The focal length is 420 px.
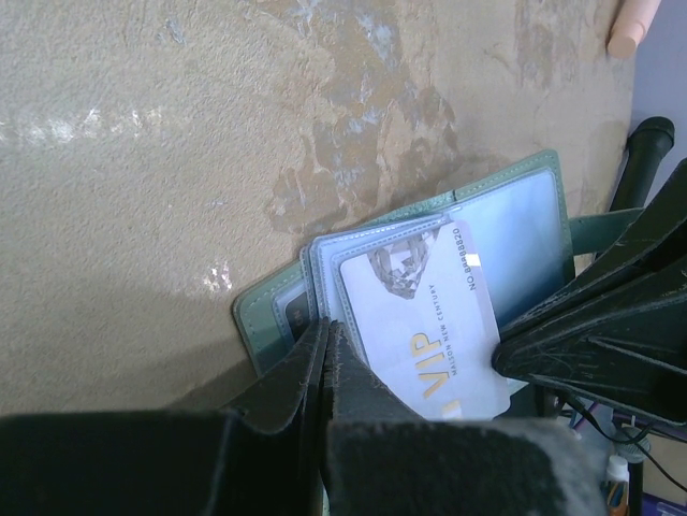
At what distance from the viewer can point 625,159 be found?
0.551 m

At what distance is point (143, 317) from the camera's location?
11.0 cm

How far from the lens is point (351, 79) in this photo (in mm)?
156

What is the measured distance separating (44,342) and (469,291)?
0.137 meters

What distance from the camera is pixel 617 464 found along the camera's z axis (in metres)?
0.669

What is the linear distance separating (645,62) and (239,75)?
61.6 cm

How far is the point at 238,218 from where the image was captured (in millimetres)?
128

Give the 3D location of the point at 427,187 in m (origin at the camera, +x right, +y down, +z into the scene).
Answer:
(0.038, -0.036, 0.204)

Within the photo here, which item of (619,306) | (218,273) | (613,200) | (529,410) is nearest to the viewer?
(218,273)

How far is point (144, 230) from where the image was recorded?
107 mm

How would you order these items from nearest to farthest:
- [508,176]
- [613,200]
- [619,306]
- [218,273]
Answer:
[218,273], [619,306], [508,176], [613,200]

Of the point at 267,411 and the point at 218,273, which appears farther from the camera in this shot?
the point at 218,273

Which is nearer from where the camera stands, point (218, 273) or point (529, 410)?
point (218, 273)

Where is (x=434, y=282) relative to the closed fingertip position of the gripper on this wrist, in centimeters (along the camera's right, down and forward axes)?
(4.0, -1.6, 1.2)

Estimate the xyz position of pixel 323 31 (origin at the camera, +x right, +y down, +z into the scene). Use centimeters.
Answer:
(-0.9, -7.9, 14.3)

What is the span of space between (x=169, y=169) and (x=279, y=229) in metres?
0.041

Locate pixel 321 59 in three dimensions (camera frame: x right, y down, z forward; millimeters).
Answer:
(-10, -70, 144)

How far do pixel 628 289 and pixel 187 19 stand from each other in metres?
0.175

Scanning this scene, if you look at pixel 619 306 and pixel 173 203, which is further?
pixel 619 306

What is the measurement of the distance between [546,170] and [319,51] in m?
0.109

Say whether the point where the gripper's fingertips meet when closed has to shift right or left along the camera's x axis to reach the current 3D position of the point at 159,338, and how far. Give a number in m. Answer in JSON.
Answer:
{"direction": "left", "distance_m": 0.044}

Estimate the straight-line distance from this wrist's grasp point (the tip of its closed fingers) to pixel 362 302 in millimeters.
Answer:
16

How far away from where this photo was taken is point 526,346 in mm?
159

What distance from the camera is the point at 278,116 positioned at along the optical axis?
0.134m

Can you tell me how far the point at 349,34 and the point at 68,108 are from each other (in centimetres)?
10.0

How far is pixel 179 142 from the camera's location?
0.365 feet

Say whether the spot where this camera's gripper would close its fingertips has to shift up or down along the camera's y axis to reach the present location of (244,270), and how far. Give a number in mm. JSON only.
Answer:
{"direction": "up", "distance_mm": 22}
